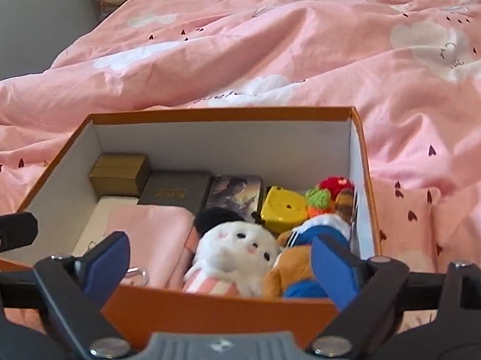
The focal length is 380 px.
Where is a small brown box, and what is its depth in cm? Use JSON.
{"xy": [117, 174], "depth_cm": 40.9}
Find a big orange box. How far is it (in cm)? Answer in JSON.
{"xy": [293, 147], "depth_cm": 39.4}
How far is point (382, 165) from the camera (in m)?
0.432
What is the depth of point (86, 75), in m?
0.578
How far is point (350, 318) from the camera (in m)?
0.066
